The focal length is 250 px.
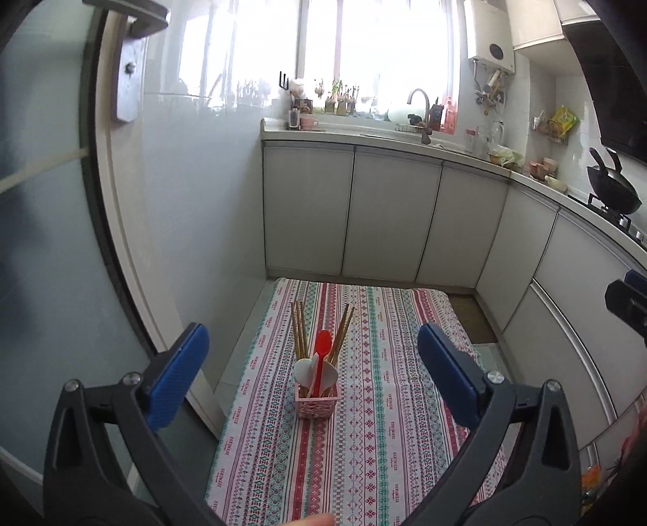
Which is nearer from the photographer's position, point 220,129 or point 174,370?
point 174,370

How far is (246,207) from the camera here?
84.0cm

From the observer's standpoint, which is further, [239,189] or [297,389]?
[239,189]

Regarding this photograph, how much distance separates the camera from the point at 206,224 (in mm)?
593

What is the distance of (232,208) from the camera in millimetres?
737

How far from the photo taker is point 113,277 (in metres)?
0.20

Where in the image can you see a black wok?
(612, 188)

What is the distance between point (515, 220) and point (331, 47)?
141.1cm

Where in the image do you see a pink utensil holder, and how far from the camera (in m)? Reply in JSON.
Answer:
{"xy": [316, 402], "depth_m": 0.357}

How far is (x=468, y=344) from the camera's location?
0.55 m

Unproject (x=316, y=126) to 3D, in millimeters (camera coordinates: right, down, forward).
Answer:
(15, -739, 1273)

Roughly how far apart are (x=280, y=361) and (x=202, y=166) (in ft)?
1.60

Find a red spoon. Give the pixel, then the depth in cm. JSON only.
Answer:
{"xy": [323, 348], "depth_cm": 35.6}

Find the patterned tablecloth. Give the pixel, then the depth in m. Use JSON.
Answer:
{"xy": [380, 404], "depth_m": 0.418}

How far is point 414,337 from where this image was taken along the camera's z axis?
0.58 metres

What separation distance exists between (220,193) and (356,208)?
0.57m

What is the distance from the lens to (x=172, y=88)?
340mm

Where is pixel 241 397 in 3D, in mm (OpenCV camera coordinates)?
(-141, 275, 419)

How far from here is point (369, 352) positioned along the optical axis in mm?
547

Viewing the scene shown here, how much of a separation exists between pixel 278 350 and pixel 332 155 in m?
0.73

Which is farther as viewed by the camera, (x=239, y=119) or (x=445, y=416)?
(x=239, y=119)
